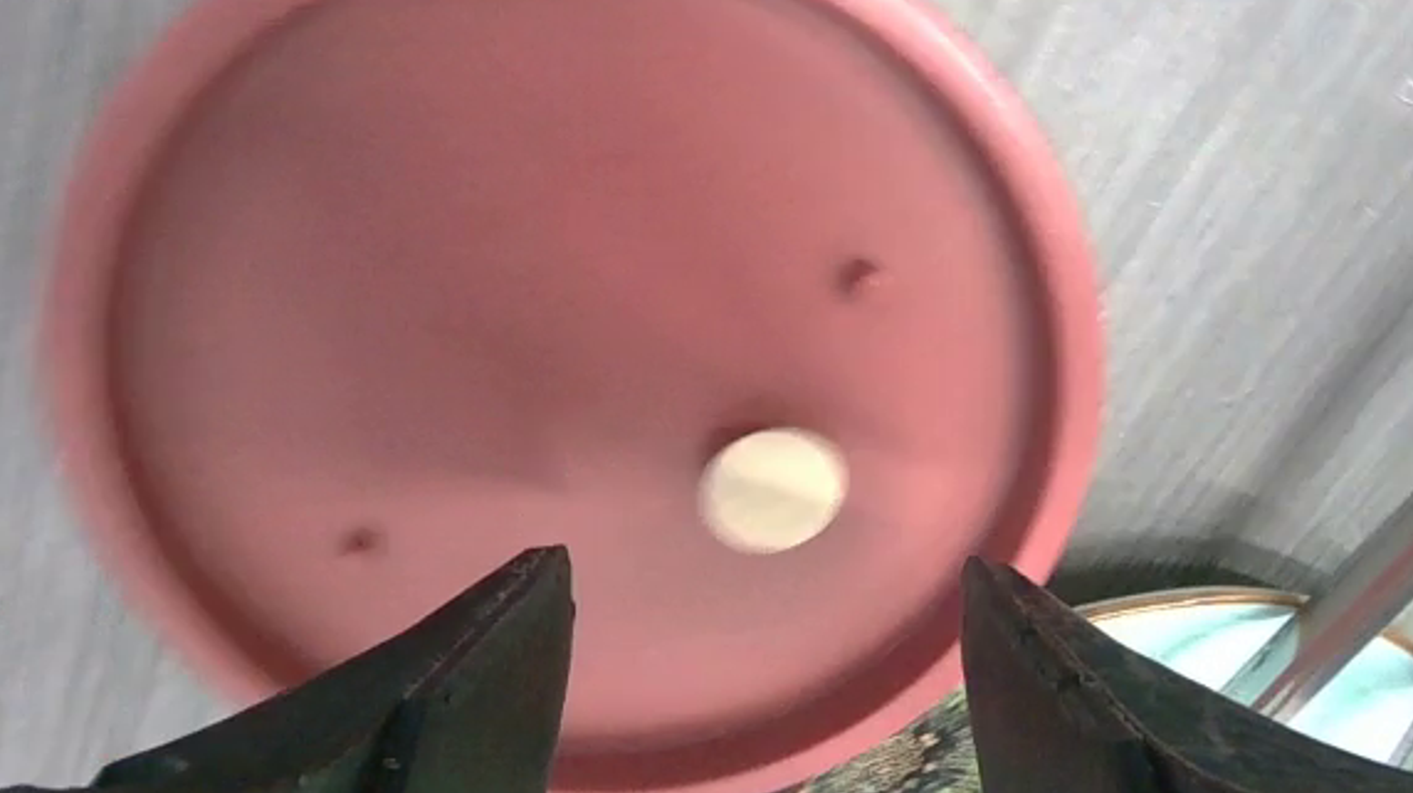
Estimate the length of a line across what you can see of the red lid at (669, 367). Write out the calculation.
Physical size ≈ 14.1 cm
Endpoints: (86, 142), (1070, 522)
Size in the image = √((1070 − 86)² + (522 − 142)²) = 1055 px
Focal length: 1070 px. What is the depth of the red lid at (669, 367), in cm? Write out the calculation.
Depth = focal length × physical size / size in the image = 1070 × 14.1 / 1055 = 14.3 cm
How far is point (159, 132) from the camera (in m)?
0.126
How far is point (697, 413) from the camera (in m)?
0.160
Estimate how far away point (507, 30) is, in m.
0.131
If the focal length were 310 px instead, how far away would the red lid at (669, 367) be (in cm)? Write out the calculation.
Depth = focal length × physical size / size in the image = 310 × 14.1 / 1055 = 4.1 cm
